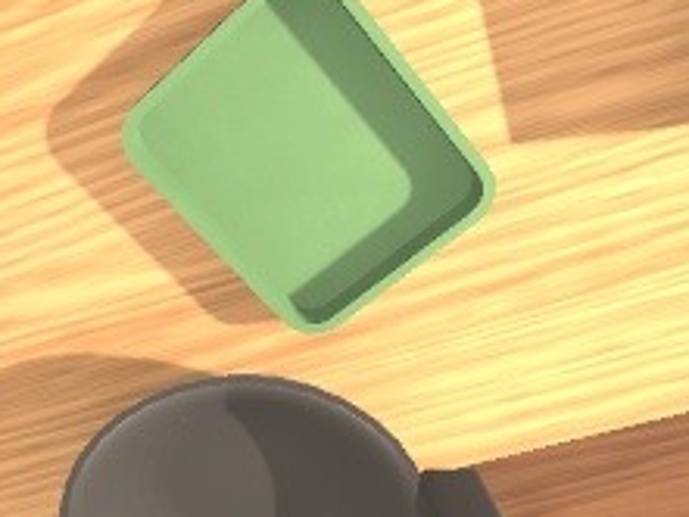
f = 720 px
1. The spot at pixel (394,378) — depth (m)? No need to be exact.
0.28 metres.
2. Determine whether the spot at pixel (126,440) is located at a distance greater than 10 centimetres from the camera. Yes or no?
Yes.
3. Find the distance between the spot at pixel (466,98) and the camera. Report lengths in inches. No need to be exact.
10 inches.
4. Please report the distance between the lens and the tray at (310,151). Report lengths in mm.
240 millimetres.
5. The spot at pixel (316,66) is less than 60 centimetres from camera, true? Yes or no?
Yes.
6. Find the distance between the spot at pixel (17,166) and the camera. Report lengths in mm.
230 millimetres.
